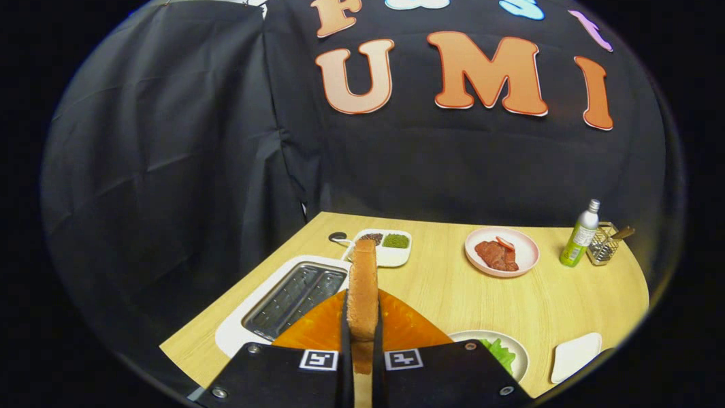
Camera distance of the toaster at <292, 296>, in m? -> Close to 0.248 meters.
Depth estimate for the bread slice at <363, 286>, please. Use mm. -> Roughly 116 millimeters from the viewpoint.
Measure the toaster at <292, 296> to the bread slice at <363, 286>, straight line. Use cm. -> My estimate is 17.9 centimeters.
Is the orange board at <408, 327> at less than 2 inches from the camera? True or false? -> false
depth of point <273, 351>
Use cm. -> It's 6.3 centimeters away.
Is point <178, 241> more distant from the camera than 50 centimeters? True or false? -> true
